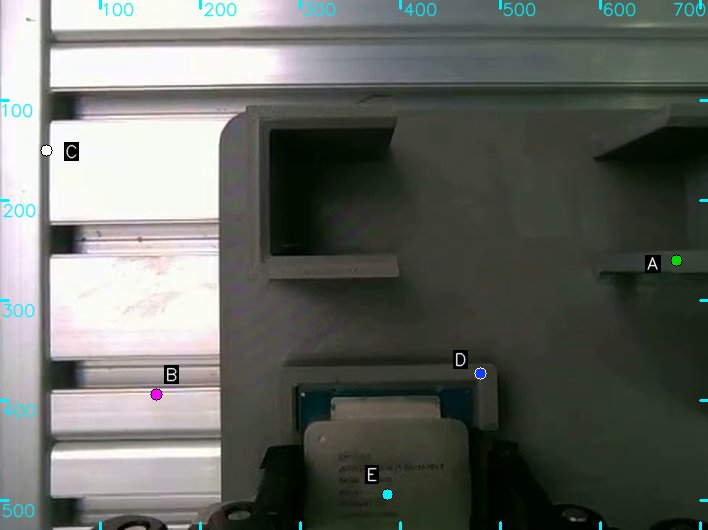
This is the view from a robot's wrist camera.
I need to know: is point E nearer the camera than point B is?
yes

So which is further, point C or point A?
point C

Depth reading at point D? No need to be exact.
0.15 m

